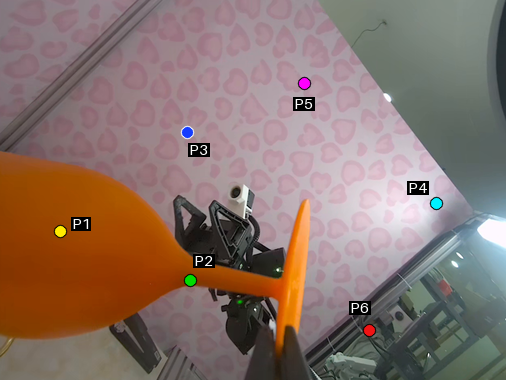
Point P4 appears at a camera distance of 29.7 in.
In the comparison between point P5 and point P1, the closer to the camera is point P1.
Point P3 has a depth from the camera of 31.4 in.
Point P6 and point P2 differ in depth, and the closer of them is point P2.
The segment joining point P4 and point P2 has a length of 33.5 in.
